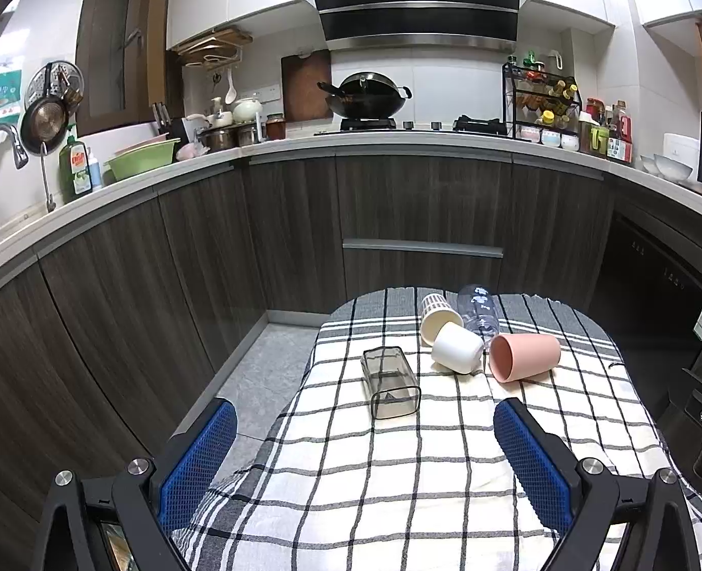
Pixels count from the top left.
What's the z-distance of the spot at (306, 262) from the camera? around 48.0 in
Distance of the spot at (245, 405) from the lens? around 39.6 in
How far is the spot at (338, 192) to the spot at (365, 195)? around 3.7 in
Of the two, the spot at (338, 192) and the spot at (150, 463), which one is farther back? the spot at (338, 192)
Looking at this photo, what's the depth of the spot at (373, 513)? around 10.3 in
Compute the depth of the spot at (360, 236) in camera coordinates. around 43.9 in
the depth at the spot at (365, 195)? around 40.8 in
